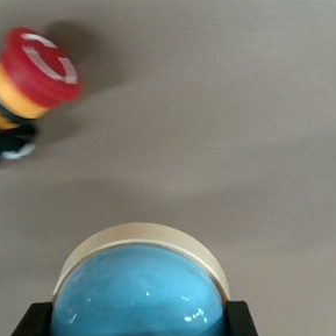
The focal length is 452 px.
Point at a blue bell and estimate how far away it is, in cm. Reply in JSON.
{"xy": [140, 331], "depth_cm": 13.1}
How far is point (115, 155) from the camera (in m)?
0.228
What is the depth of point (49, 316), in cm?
14.9
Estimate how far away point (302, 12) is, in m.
0.201
